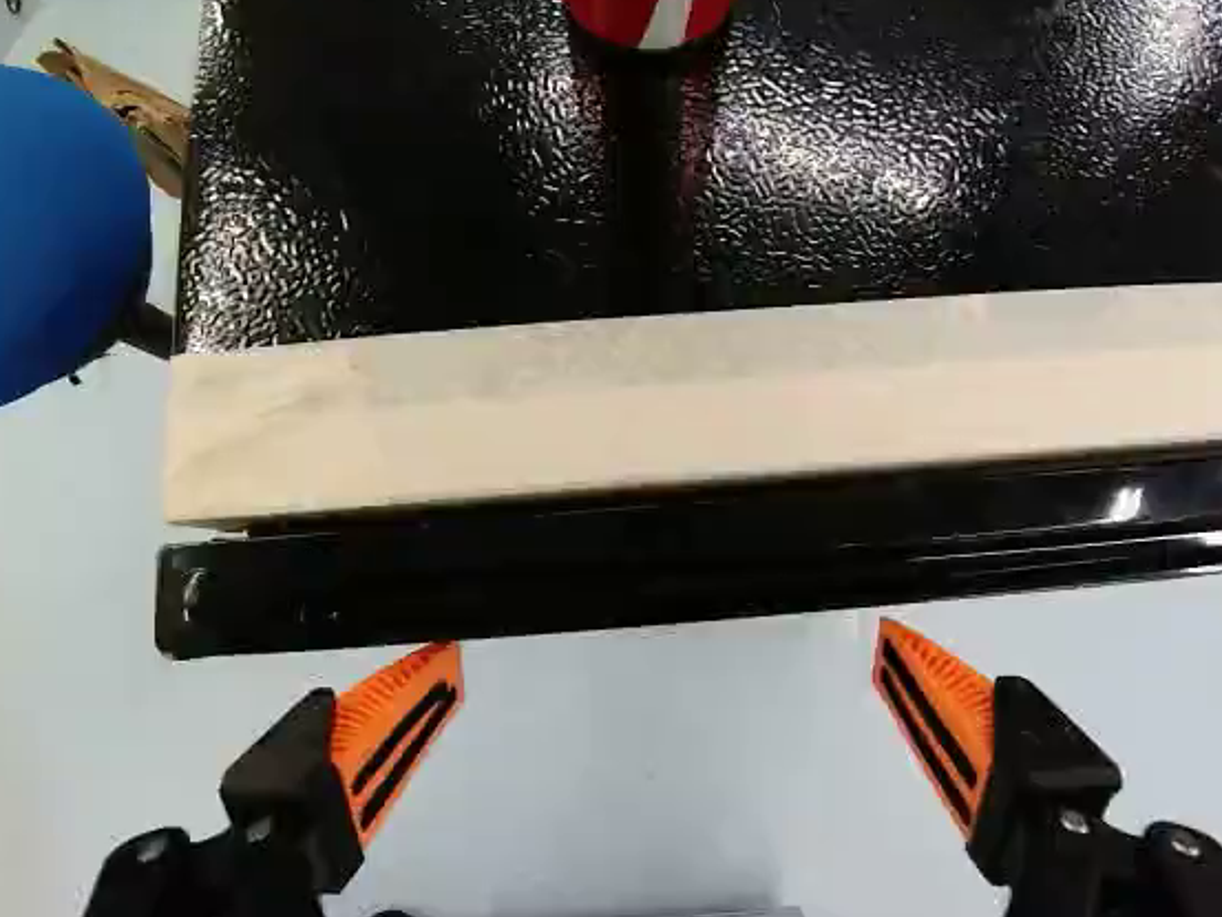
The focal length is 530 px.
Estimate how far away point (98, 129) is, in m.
0.40
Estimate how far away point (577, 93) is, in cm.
16.7
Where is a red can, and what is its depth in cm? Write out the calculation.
Location: (652, 9)
Endpoints: (569, 8), (728, 8)
Size in pixels = 728 − 569 = 159 px
Physical size ≈ 5.0 cm
Depth = focal length × physical size ÷ size in pixels = 530 × 5.0 ÷ 159 = 16.7 cm
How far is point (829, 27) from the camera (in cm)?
17.1
